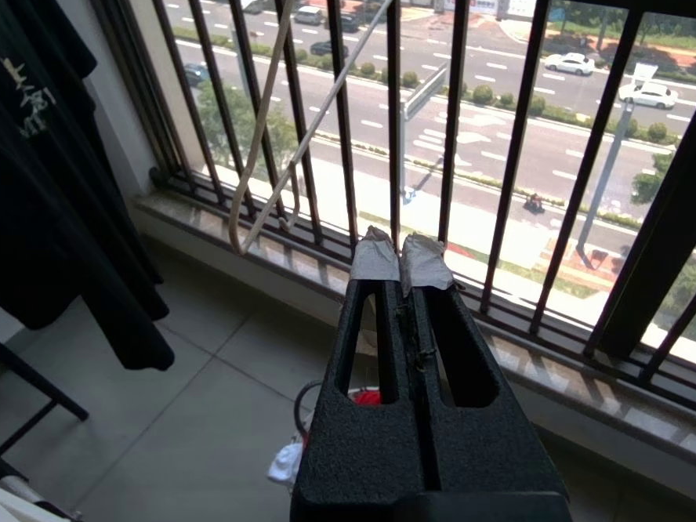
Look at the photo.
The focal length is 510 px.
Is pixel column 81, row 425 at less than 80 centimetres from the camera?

Nope.

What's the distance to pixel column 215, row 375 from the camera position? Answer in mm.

1589 millimetres.

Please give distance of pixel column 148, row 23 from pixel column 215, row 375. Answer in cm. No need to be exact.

101 centimetres.

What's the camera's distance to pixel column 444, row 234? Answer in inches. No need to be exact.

46 inches.

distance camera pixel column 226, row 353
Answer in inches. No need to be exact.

65 inches.

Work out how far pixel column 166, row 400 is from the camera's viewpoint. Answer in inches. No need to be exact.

61 inches.

